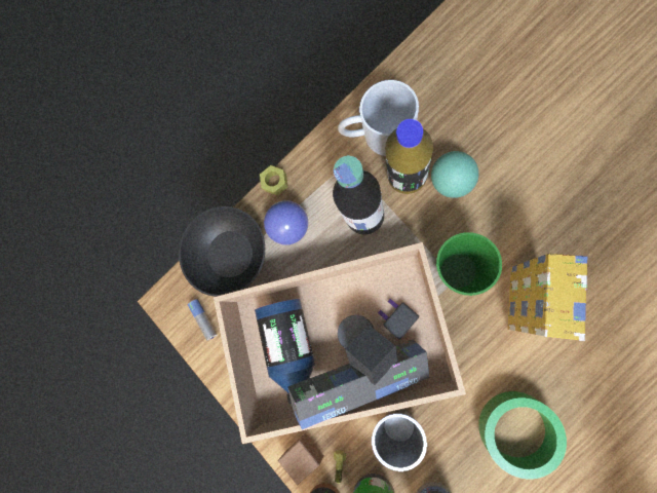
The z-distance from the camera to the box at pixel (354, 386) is 56.9cm.
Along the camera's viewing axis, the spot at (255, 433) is 60.4cm out.
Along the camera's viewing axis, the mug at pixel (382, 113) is 70.4cm out.
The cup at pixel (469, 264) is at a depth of 65.0cm.
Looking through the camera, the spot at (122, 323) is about 151.9cm away.
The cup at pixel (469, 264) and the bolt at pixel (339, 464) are 34.2cm apart.
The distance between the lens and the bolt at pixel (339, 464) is 63.3cm.
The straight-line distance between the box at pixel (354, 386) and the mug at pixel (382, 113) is 41.5cm.
